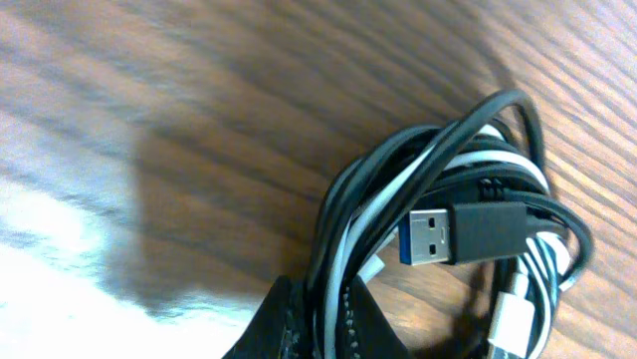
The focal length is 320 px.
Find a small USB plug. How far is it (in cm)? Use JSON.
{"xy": [425, 249], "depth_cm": 8.4}
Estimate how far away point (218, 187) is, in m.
0.09
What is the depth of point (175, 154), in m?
0.08
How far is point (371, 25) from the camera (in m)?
0.09
